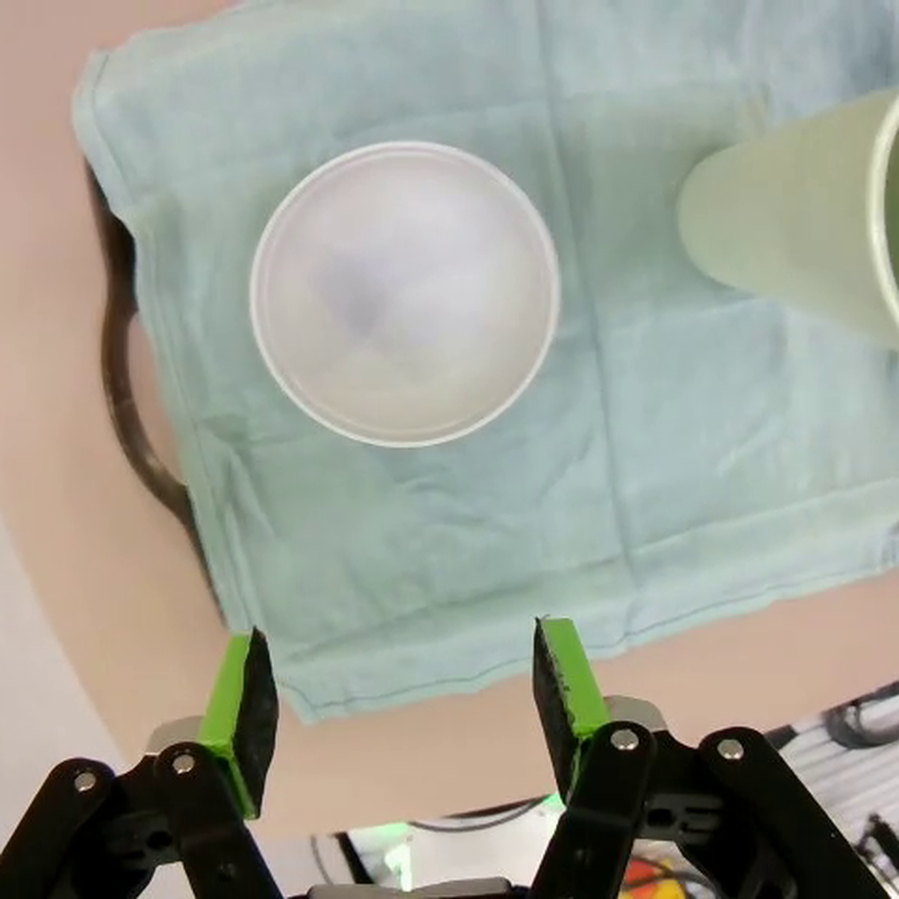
1. The white bowl seen at x=407, y=294 width? Measure in cm. No need to be exact. Format: JSON
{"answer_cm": 12}
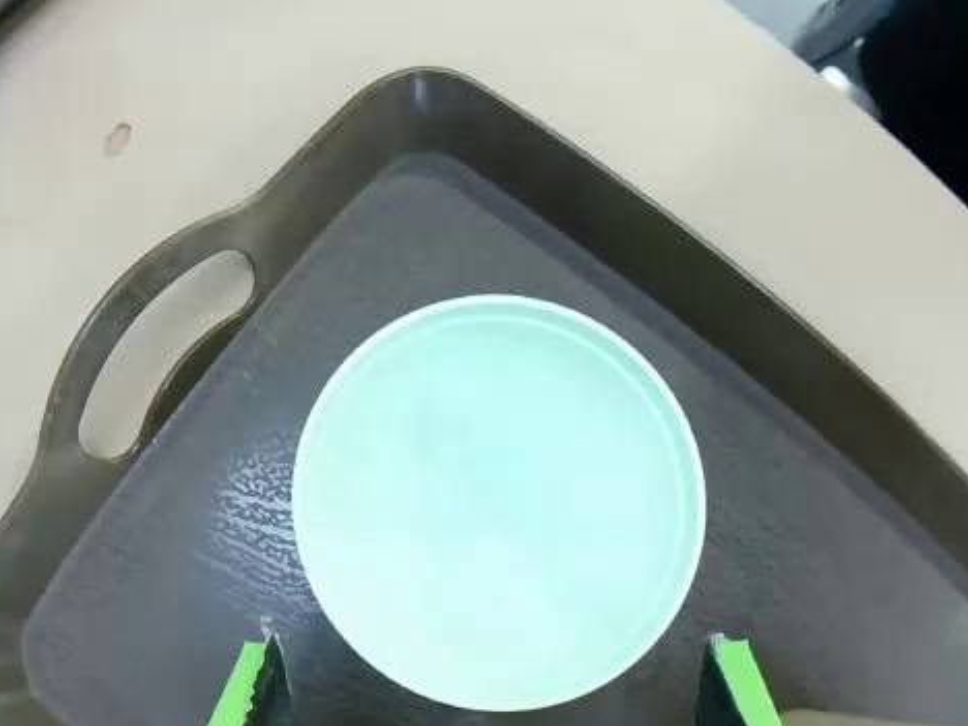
2. The mint bowl seen at x=497, y=501 width? Measure in cm. No need to be exact. Format: JSON
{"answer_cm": 11}
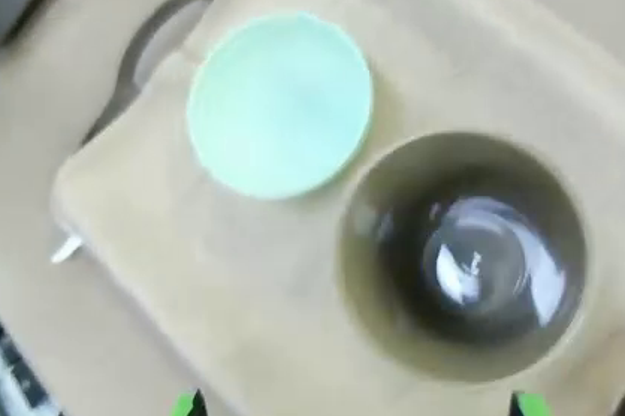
3. The green bowl seen at x=281, y=104 width? Measure in cm. No need to be exact. Format: JSON
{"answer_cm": 11}
